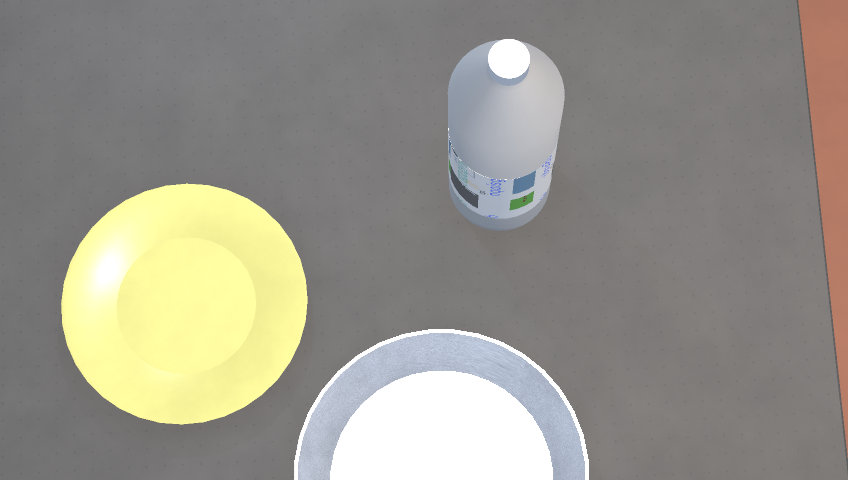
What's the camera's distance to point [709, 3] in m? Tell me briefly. In this image, the depth of point [709, 3] is roughly 1.72 metres.
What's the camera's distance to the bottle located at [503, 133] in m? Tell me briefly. In this image, the depth of the bottle located at [503, 133] is roughly 1.43 metres.
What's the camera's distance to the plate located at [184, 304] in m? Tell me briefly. In this image, the depth of the plate located at [184, 304] is roughly 1.65 metres.
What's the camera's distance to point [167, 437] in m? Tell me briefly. In this image, the depth of point [167, 437] is roughly 1.63 metres.
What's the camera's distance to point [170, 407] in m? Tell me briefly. In this image, the depth of point [170, 407] is roughly 1.62 metres.
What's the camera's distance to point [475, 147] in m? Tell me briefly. In this image, the depth of point [475, 147] is roughly 1.46 metres.
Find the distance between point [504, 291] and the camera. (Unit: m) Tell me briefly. In camera coordinates, point [504, 291] has a depth of 1.66 metres.
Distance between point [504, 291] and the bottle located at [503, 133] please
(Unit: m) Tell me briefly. Between point [504, 291] and the bottle located at [503, 133], the distance is 0.26 metres.
